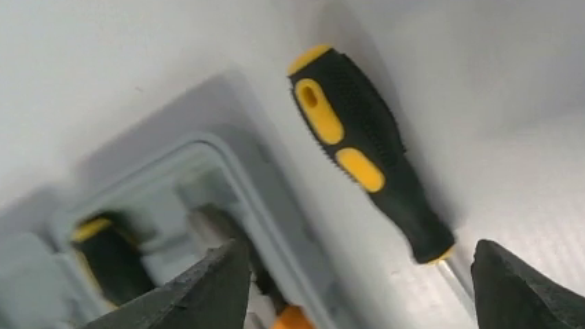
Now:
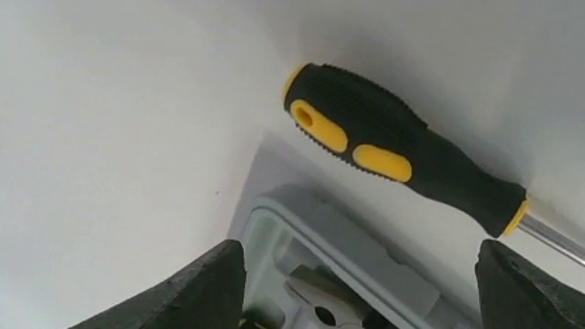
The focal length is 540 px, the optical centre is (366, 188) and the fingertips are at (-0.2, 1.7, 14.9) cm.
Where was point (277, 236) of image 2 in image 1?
[196, 164]
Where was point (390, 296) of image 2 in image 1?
[298, 267]
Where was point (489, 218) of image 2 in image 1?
[425, 247]
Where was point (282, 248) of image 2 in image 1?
[193, 175]
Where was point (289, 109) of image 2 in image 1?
[296, 83]
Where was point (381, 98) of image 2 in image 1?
[384, 114]
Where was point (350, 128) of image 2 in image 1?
[349, 129]
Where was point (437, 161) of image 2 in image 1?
[404, 188]
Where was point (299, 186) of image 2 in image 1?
[244, 134]
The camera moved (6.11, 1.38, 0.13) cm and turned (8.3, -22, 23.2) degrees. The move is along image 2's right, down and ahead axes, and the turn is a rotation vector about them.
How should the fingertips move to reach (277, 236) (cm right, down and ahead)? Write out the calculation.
Same point in image 1: (196, 164)
Lens distortion: small
Without the rotation = (196, 164) rotated by (-8.3, 22, -23.2) degrees = (423, 266)
Shift in x = 423 - 277 = 146 px
Pixels from centre = 423 - 366 = 57 px
Depth = (focal length * move right - pixels from centre * move ahead) / shift = (540 * 6.11 - 57 * 0.13) / 146 = (3299.4 - 7.41) / 146 = 3291.99 / 146 = 22.5 cm
Right of the camera = (x - centre x) * depth / focal length = (277 - 366) * 22.5 / 540 = -3.7 cm
Down from the camera = (y - centre y) * depth / focal length = (236 - 188) * 22.5 / 540 = 2.0 cm
From the fingertips = (right, down, depth) - fingertips = (-3.7, 2.0, 22.5) - (-0.2, 1.7, 14.9) = (-3.5, 0.3, 7.6) cm
Would the fingertips close on that exact spot? no
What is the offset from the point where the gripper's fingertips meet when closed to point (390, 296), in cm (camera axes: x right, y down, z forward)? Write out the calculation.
Same point in image 1: (298, 267)
Lens distortion: small
Without the rotation = (298, 267) rotated by (-8.3, 22, -23.2) degrees = (562, 331)
Shift in x = 562 - 390 = 172 px
Pixels from centre = 562 - 366 = 196 px
Depth = (focal length * move right - pixels from centre * move ahead) / shift = (540 * 6.11 - 196 * 0.13) / 172 = (3299.4 - 25.48) / 172 = 3273.92 / 172 = 19.0 cm
Right of the camera = (x - centre x) * depth / focal length = (390 - 366) * 19.0 / 540 = 0.8 cm
Down from the camera = (y - centre y) * depth / focal length = (296 - 188) * 19.0 / 540 = 3.8 cm
From the fingertips = (right, down, depth) - fingertips = (0.8, 3.8, 19.0) - (-0.2, 1.7, 14.9) = (1.0, 2.1, 4.1) cm
Would the fingertips close on that exact spot? no
